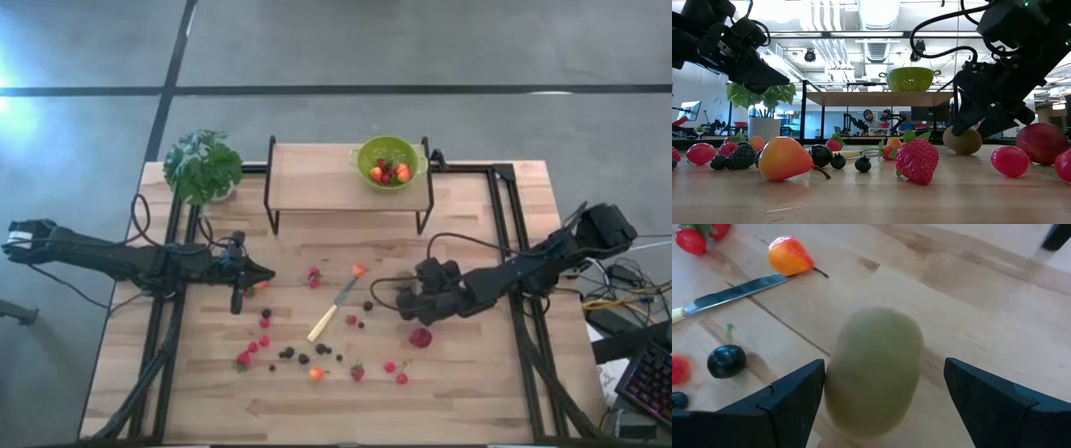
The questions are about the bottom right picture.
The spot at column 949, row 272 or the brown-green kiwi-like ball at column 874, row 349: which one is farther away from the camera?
spot at column 949, row 272

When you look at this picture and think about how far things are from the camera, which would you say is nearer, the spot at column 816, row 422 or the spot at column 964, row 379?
spot at column 964, row 379

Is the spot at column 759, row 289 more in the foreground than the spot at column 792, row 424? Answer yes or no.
No

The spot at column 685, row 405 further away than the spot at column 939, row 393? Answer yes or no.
Yes

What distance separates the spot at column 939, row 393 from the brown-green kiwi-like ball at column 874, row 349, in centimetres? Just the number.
6.0

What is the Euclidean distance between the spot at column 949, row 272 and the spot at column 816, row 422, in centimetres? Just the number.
14.6

